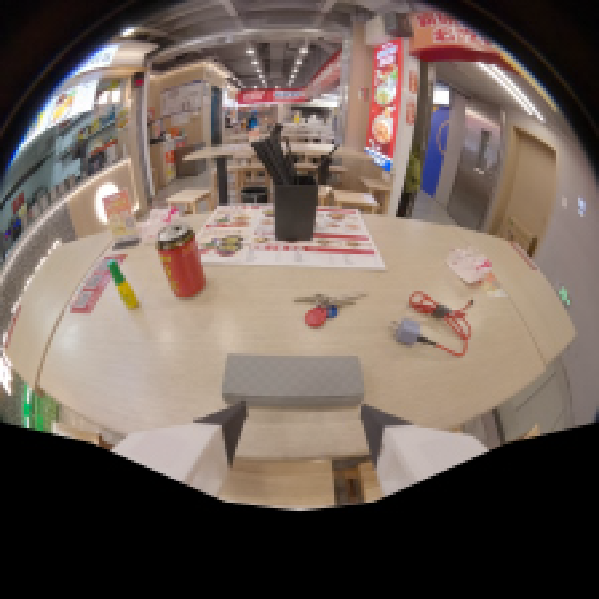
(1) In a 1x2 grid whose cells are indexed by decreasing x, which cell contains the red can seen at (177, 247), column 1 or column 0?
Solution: column 1
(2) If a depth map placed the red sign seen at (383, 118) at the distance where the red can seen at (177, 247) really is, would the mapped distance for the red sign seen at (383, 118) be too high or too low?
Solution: too low
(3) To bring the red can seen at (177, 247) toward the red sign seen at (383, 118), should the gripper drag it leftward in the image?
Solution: no
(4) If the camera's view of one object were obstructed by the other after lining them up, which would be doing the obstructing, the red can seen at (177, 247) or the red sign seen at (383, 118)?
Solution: the red can
